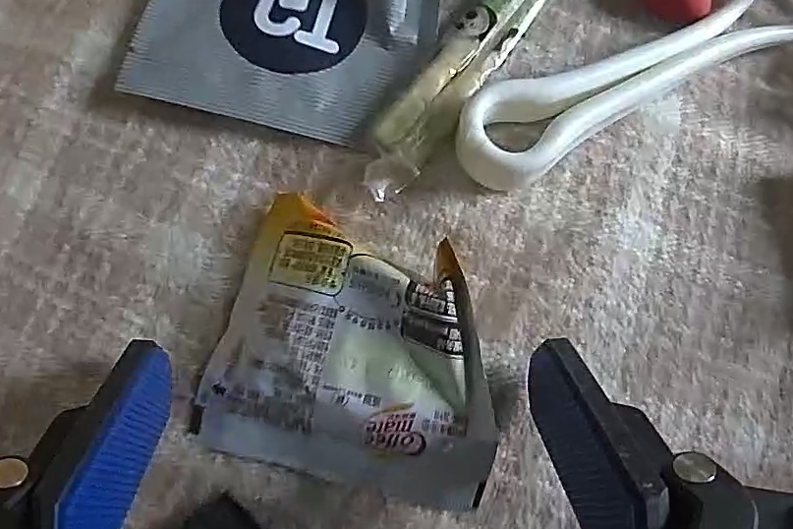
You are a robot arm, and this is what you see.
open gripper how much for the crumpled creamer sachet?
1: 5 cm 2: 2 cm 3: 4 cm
1
